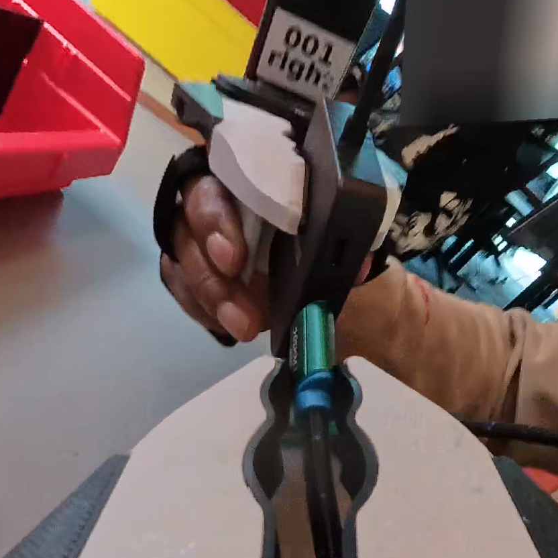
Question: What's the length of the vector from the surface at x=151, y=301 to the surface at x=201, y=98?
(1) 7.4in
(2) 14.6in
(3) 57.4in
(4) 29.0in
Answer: 1

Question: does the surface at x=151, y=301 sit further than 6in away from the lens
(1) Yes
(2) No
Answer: 1

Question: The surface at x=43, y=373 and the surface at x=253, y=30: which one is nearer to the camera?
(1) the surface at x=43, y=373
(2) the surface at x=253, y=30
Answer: 1

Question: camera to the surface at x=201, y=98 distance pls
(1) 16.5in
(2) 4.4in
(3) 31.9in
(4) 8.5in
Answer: 4

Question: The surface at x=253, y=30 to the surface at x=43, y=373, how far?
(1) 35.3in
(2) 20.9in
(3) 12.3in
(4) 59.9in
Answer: 2

